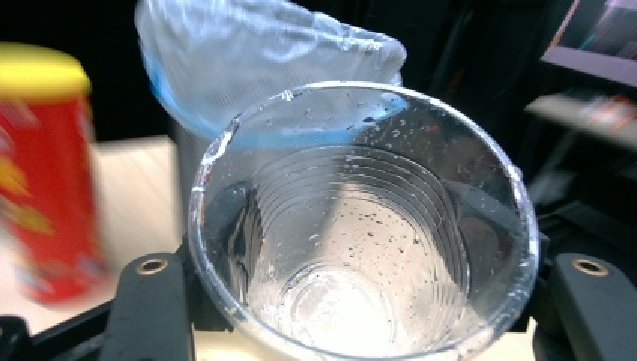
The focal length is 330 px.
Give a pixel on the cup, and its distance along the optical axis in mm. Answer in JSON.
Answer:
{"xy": [361, 226], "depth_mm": 165}

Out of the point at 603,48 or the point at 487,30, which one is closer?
the point at 603,48

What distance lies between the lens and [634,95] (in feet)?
3.931

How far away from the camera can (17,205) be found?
23.9cm

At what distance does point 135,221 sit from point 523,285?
17.64 inches

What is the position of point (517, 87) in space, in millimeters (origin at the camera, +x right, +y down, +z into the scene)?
(947, -436, 1537)

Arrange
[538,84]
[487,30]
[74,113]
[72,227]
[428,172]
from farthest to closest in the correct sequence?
1. [487,30]
2. [538,84]
3. [72,227]
4. [74,113]
5. [428,172]

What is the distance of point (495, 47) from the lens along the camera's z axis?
164.7 cm

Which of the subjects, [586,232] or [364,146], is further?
[586,232]

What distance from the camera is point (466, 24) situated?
1.806 m

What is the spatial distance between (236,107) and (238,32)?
54 mm

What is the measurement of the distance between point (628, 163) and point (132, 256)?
6.621 ft

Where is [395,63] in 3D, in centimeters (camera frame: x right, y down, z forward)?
(6.9, -10.3, 28.9)

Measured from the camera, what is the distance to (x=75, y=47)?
0.874 meters

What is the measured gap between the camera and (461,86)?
1.939 m

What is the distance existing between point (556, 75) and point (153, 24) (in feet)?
5.531

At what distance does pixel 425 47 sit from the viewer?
1.669m

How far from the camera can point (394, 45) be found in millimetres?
273
